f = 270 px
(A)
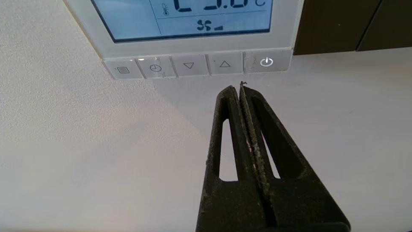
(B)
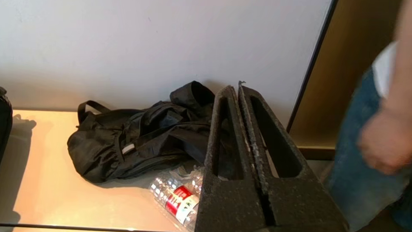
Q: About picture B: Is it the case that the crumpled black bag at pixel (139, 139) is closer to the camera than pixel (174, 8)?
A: Nope.
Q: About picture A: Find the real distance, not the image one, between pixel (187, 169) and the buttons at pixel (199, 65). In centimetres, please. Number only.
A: 18.6
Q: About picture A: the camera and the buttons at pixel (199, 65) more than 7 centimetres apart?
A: Yep.
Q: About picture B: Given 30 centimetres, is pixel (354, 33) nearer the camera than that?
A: Nope.
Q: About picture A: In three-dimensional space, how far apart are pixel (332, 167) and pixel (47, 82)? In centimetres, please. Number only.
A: 25.8
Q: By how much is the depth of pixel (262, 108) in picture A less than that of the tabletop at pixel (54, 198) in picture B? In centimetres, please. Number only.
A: 55.0
